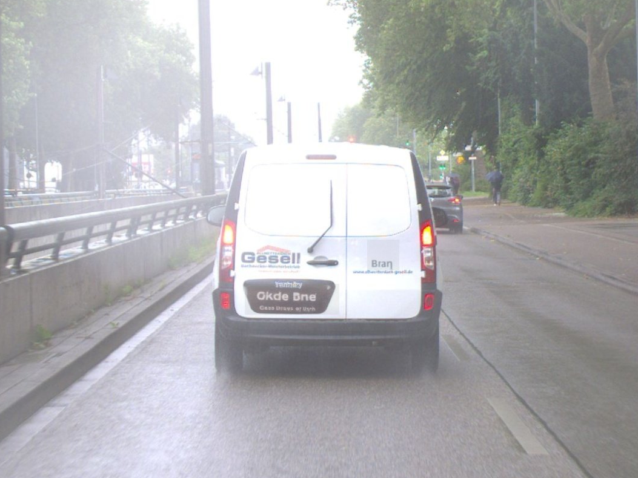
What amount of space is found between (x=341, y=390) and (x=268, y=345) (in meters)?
0.62

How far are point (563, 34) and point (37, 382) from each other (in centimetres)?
6403

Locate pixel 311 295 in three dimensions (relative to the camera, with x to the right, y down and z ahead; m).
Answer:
(-0.05, 0.41, 15.02)

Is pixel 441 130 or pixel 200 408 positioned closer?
pixel 200 408

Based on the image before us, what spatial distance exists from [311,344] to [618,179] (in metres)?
55.7

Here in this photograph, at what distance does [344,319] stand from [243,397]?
0.91 metres

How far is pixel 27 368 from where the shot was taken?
49.0 ft

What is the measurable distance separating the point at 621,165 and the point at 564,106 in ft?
28.8

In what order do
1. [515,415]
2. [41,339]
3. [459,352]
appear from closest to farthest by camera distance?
[515,415] < [41,339] < [459,352]

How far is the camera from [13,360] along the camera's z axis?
1493cm

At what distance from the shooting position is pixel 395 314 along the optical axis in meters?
15.0

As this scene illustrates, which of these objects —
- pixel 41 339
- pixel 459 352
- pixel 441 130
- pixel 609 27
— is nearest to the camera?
pixel 441 130

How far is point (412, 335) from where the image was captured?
15.1 metres

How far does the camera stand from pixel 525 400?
14706mm

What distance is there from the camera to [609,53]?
72.9 meters

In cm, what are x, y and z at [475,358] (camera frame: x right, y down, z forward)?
(132, 100, 1742)

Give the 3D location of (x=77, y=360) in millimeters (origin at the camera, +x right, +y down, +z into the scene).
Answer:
(-1825, 916, 15755)

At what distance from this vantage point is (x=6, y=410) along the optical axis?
1224 cm

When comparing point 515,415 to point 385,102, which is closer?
point 515,415

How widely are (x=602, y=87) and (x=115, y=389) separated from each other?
61822 millimetres

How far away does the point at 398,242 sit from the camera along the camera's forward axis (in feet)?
49.4

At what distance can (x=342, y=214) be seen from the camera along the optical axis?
49.4ft
